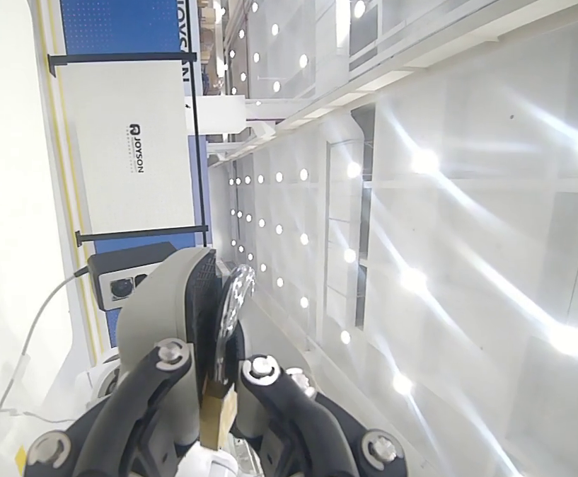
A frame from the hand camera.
### I want the one farther from the camera, the spot at (485, 98) or the spot at (432, 450).
a) the spot at (432, 450)
b) the spot at (485, 98)
a

### Depth reading at the spot at (76, 159)?
a) 425 centimeters
b) 247 centimeters
b

### Given the spot at (395, 43) and the spot at (161, 61), return the one farther from the camera.
a) the spot at (395, 43)
b) the spot at (161, 61)
a

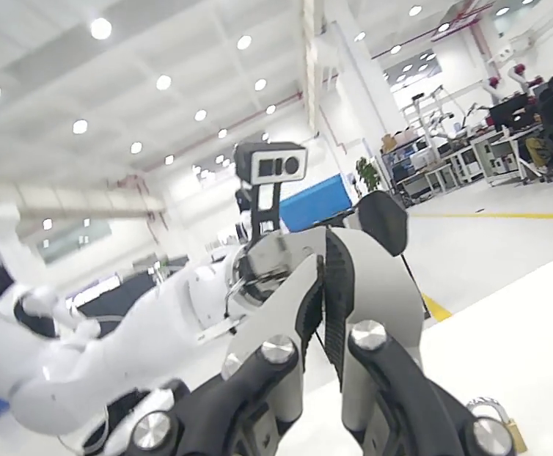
### I want the one farther from the camera, the spot at (459, 425) or the spot at (482, 385).
a) the spot at (482, 385)
b) the spot at (459, 425)
a

### Depth reading at the spot at (207, 169)?
a) 325 centimeters
b) 660 centimeters
b

### Given the spot at (31, 29) and the spot at (313, 130), return the one farther from the camera.
a) the spot at (31, 29)
b) the spot at (313, 130)
b

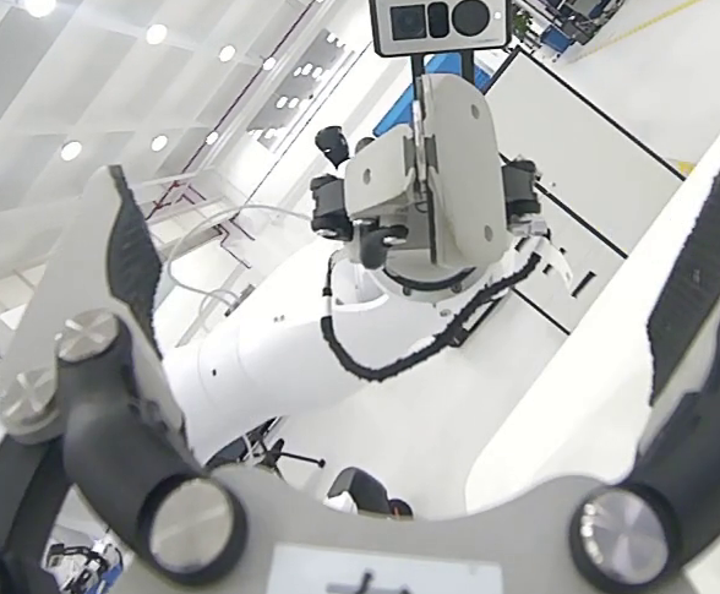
### I want the one farther from the camera, the spot at (567, 125) or the spot at (567, 12).
a) the spot at (567, 12)
b) the spot at (567, 125)
a

### Depth reading at the spot at (255, 27)?
a) 267 centimeters
b) 1163 centimeters
c) 557 centimeters
d) 2427 centimeters
c

### Given the spot at (16, 478) and the spot at (361, 216), return the one farther from the camera.
a) the spot at (361, 216)
b) the spot at (16, 478)
a

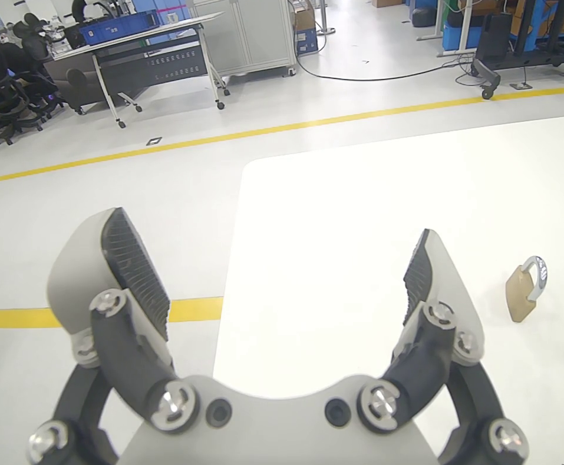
### I want the one farther from the camera, the spot at (396, 130) or the spot at (104, 112).
a) the spot at (396, 130)
b) the spot at (104, 112)
b

### Depth reading at the spot at (544, 100)?
a) 359 centimeters
b) 178 centimeters
b

### Given the spot at (22, 294) and the spot at (23, 46), return the one farther from the camera.
a) the spot at (23, 46)
b) the spot at (22, 294)
a

